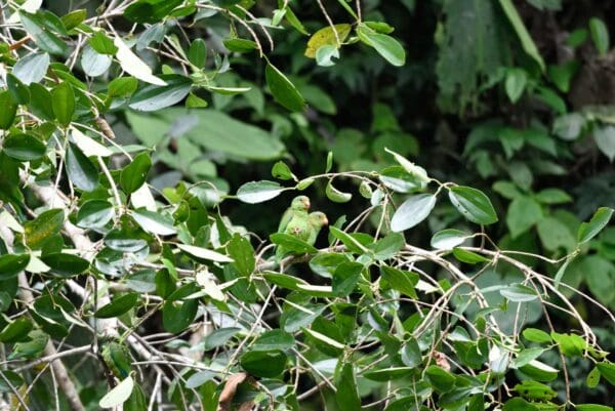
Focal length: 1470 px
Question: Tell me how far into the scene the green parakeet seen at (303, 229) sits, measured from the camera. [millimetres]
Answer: Roughly 3029 mm.

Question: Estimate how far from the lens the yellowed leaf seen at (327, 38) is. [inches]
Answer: Around 126.6 in.

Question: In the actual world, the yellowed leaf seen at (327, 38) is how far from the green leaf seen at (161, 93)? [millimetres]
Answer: About 481 mm apart.

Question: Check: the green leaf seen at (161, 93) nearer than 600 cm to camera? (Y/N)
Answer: Y

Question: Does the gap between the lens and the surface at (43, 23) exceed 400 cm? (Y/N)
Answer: N

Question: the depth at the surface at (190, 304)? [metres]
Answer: It's roughly 2.891 m from the lens.

